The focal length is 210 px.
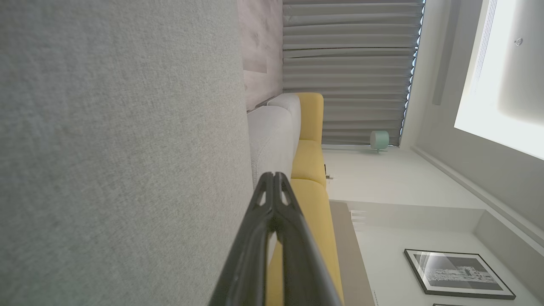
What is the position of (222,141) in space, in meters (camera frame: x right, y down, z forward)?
(-0.060, -0.025, 0.251)

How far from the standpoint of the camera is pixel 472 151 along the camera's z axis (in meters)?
2.225

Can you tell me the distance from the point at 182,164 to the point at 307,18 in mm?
3580

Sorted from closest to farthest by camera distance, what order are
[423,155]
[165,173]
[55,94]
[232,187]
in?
[55,94] < [165,173] < [232,187] < [423,155]

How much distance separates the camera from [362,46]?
303.9 centimetres

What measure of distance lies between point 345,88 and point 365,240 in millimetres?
2389

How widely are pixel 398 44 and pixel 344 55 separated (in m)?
0.769

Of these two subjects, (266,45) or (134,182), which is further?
(266,45)

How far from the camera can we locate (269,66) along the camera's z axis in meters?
2.286

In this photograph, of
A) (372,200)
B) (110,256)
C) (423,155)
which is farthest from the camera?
(423,155)

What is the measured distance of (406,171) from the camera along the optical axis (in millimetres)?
2549

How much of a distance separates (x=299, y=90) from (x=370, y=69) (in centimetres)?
111.1

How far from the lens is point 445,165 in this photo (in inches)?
102.70

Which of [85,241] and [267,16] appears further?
[267,16]

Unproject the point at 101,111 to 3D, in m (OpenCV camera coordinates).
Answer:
(-0.089, -0.027, 0.106)

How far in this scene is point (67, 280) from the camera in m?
0.093

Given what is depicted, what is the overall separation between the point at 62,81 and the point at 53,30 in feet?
0.069

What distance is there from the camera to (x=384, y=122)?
3.390m

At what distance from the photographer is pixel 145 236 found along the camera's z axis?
0.452 feet

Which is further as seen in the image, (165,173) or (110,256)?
(165,173)

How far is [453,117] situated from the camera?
2553 millimetres

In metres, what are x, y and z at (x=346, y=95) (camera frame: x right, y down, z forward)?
(1.191, -1.073, 3.324)

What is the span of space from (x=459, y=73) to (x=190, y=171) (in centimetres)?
350.2
